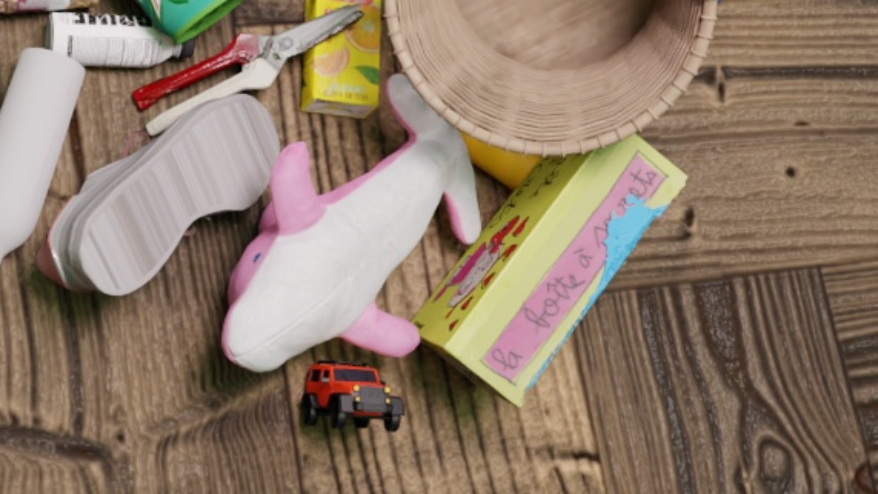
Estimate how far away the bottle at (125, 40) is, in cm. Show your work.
Edge pixels: (48, 37), (187, 47)
True span ≈ 11.1 cm
Span in pixels = √((187 - 48)² + (47 - 37)²) = 139 px
Focal length ≈ 1410 px
Depth = focal length · true span / span in pixels = 1410 · 11.1 / 139 = 112.6 cm
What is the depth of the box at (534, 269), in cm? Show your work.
Edge pixels: (637, 136), (463, 369)
True span ≈ 22.3 cm
Span in pixels = √((637 - 463)² + (369 - 136)²) = 291 px
Depth = focal length · true span / span in pixels = 1410 · 22.3 / 291 = 108.1 cm
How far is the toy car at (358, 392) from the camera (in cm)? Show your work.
Edge pixels: (301, 397), (404, 405)
True span ≈ 7.6 cm
Span in pixels = √((404 - 301)² + (405 - 397)²) = 103 px
Depth = focal length · true span / span in pixels = 1410 · 7.6 / 103 = 104.0 cm
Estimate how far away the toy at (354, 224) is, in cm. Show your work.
Edge pixels: (403, 73), (244, 368)
True span ≈ 25.5 cm
Span in pixels = √((403 - 244)² + (368 - 73)²) = 335 px
Depth = focal length · true span / span in pixels = 1410 · 25.5 / 335 = 107.3 cm
